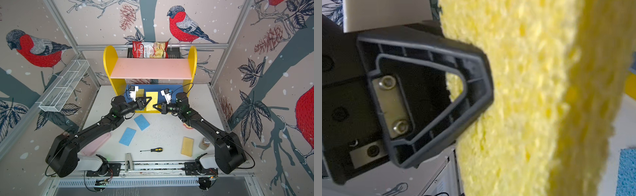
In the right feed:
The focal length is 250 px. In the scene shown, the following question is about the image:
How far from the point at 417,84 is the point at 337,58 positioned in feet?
0.117

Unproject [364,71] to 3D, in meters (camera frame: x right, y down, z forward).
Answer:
(-0.053, -0.012, 0.133)

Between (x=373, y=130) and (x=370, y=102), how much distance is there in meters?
0.014

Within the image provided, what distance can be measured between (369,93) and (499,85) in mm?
85

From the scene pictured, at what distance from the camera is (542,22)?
0.170ft

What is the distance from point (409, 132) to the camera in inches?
5.32

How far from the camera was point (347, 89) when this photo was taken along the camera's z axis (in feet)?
0.448

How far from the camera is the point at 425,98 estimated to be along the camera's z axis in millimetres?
137

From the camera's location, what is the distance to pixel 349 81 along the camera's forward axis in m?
0.135

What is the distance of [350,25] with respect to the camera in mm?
143

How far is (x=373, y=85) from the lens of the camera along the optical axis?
0.132m

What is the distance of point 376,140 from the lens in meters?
0.145

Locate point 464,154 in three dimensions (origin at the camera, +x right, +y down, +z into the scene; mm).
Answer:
(-5, 24, 120)

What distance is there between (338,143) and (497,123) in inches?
3.60

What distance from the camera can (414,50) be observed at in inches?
4.39

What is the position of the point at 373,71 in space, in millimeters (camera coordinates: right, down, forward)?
(-48, -12, 130)
